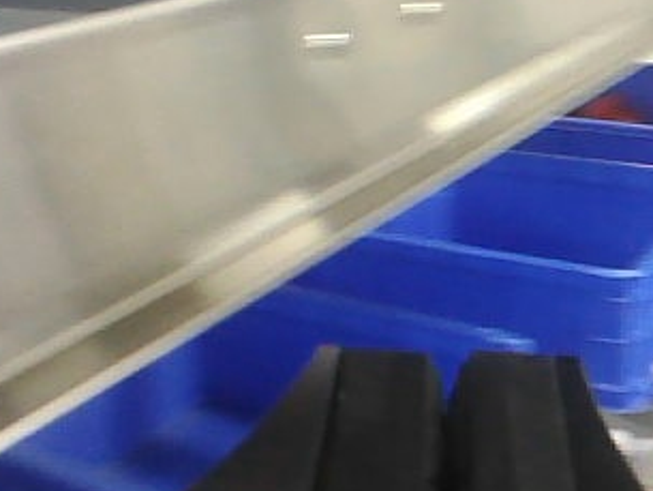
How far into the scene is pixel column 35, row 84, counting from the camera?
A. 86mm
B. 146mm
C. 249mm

C

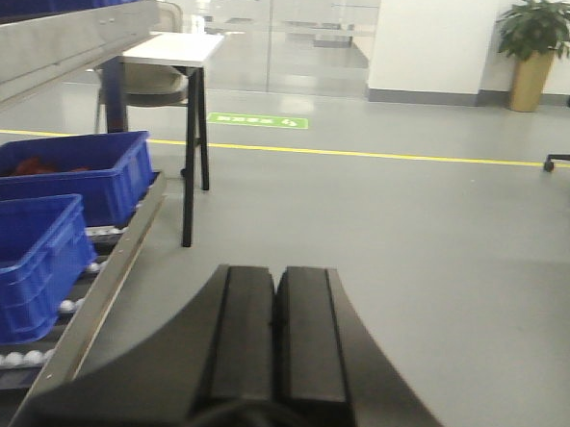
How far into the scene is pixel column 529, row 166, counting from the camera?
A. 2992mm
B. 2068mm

A

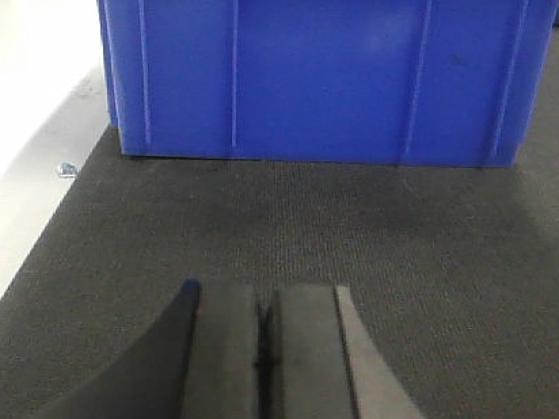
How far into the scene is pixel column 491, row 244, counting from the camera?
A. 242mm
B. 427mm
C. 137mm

B

